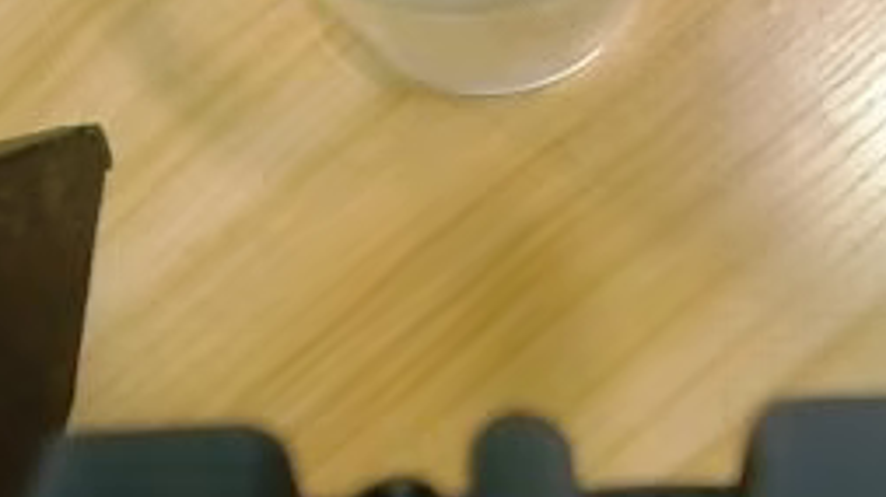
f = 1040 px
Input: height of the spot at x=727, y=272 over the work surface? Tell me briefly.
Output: Measured up from the work surface, the spot at x=727, y=272 is at 0.0 cm.
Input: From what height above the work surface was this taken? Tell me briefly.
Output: The camera is 20.7 cm above the work surface.
